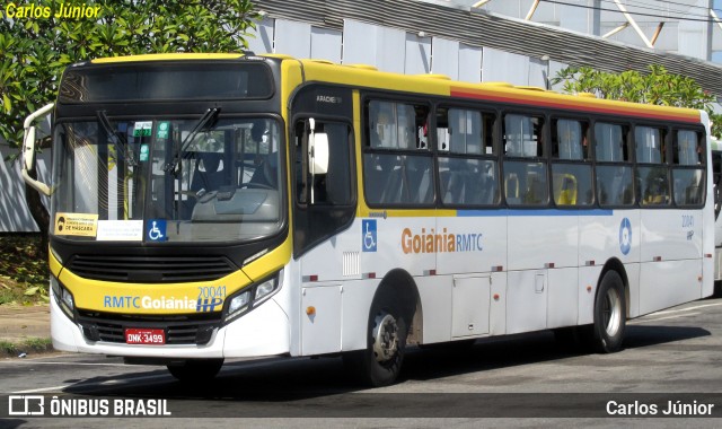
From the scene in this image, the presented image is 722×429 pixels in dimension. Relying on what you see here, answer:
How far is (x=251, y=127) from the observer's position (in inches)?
492

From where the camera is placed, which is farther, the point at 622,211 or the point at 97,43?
the point at 97,43

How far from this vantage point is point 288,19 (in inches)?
1207

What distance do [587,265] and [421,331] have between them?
3.94 metres

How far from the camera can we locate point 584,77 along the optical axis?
3812 cm

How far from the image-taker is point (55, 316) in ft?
42.5

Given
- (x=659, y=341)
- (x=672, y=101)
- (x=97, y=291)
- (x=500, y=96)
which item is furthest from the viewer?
(x=672, y=101)

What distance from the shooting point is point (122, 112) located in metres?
12.8

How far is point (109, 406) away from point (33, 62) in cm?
1110

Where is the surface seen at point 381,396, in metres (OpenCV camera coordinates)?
(0.20, 1.72, 13.09)

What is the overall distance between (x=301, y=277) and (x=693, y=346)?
26.4 feet

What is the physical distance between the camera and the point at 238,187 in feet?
40.6

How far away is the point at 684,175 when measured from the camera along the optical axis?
792 inches

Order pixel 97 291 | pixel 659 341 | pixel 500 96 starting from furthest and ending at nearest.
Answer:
pixel 659 341
pixel 500 96
pixel 97 291

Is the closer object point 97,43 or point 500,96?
point 500,96

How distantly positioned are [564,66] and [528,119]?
25.6m

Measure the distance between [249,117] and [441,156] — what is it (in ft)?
9.98

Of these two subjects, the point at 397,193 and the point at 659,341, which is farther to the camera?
the point at 659,341

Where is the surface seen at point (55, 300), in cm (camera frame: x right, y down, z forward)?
(-286, 81, 1300)

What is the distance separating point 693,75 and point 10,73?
3117 cm

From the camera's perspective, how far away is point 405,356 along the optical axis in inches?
695

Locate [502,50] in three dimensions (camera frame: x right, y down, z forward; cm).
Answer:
(395, -458, 3875)

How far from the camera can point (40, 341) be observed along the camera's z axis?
18281mm
